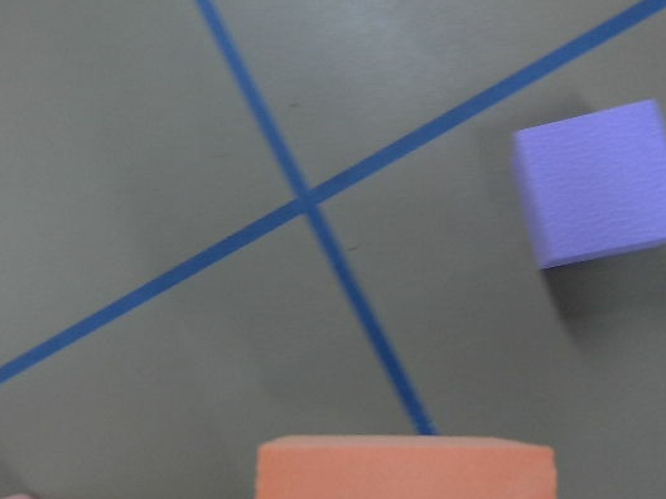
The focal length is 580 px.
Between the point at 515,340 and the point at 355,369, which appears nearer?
the point at 515,340

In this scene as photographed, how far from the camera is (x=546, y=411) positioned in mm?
306

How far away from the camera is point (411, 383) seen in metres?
0.324

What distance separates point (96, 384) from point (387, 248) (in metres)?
0.203

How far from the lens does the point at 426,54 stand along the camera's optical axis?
1.101 ft

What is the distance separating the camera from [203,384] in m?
0.354

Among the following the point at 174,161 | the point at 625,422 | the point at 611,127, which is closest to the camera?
the point at 611,127

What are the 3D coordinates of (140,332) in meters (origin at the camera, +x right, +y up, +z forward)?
(-0.119, -0.051, 0.367)

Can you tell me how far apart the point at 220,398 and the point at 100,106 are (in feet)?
0.678

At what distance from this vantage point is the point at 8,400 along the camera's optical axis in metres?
0.386

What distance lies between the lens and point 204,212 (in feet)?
1.189

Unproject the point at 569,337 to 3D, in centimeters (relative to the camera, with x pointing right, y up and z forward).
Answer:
(12.5, -4.6, 30.6)

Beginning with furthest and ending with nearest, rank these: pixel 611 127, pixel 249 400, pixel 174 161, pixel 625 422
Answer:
pixel 174 161 → pixel 249 400 → pixel 625 422 → pixel 611 127

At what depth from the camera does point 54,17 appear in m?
0.400

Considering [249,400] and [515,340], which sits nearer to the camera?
[515,340]

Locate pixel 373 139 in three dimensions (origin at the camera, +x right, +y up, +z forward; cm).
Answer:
(2.4, 6.5, 34.0)

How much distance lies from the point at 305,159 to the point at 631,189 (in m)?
0.179

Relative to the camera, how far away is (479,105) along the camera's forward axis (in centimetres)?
32.6

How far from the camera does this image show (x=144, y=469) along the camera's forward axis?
360 millimetres

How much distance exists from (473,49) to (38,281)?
312 mm

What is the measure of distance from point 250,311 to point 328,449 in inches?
8.73

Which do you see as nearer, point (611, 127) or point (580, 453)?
point (611, 127)

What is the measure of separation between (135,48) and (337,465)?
0.337 metres
